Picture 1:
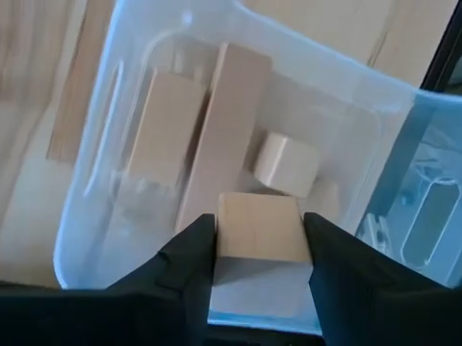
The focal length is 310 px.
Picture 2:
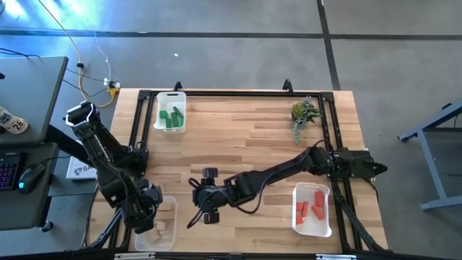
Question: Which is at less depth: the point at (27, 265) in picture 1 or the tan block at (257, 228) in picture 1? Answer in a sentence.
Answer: Comparing how far the point at (27, 265) in picture 1 and the tan block at (257, 228) in picture 1 are from the camera, the nearer is the tan block at (257, 228) in picture 1.

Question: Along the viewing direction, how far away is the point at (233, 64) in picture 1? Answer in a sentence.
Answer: The camera depth at the point at (233, 64) in picture 1 is 178 millimetres.

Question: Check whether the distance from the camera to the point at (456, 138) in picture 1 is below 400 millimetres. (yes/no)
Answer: yes

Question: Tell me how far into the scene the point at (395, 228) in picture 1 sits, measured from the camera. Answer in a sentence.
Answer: The depth of the point at (395, 228) in picture 1 is 229 millimetres.

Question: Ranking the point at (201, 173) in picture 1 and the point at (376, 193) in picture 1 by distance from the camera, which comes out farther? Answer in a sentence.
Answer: Of the two, the point at (201, 173) in picture 1 and the point at (376, 193) in picture 1, the farther is the point at (376, 193) in picture 1.

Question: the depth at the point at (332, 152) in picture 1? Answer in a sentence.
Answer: The distance between the lens and the point at (332, 152) in picture 1 is 227 millimetres.

